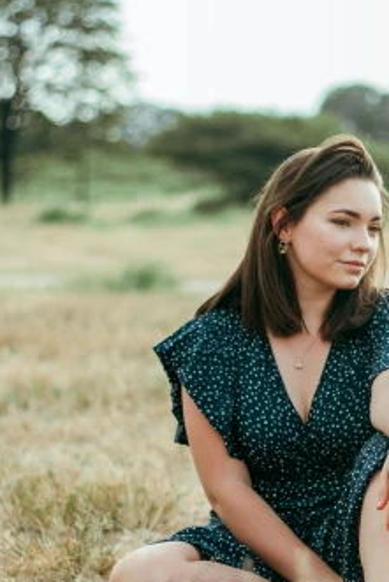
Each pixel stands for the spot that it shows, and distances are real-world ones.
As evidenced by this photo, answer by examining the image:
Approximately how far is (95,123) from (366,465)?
3681cm

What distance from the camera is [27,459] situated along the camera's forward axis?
5363 mm

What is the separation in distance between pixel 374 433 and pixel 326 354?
0.22 meters

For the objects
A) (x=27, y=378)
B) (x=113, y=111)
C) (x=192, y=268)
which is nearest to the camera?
(x=27, y=378)

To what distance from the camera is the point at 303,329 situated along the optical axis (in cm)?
336

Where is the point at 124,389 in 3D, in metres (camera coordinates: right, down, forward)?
(-0.34, 0.47, 6.74)

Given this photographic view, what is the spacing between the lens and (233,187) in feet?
110

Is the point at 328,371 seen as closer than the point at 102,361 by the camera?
Yes

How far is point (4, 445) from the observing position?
5630 mm

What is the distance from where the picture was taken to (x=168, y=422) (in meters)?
6.10

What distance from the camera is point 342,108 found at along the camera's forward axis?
176 feet

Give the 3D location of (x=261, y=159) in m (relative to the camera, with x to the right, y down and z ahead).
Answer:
(1.58, -3.07, 33.32)

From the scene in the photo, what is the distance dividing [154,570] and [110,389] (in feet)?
11.6

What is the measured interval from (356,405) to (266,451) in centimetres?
24

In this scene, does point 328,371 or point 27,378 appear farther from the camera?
point 27,378

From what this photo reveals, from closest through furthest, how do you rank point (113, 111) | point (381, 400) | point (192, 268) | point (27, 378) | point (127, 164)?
point (381, 400) < point (27, 378) < point (192, 268) < point (113, 111) < point (127, 164)

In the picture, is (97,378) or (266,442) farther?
(97,378)

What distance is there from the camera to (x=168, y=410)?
6.48 meters

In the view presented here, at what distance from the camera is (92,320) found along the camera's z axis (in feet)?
31.5

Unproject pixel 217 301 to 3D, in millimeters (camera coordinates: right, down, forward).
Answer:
(56, 26, 3465)

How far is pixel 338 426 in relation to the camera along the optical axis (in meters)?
3.28

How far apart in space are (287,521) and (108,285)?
9.55m

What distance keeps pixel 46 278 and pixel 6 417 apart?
897 centimetres
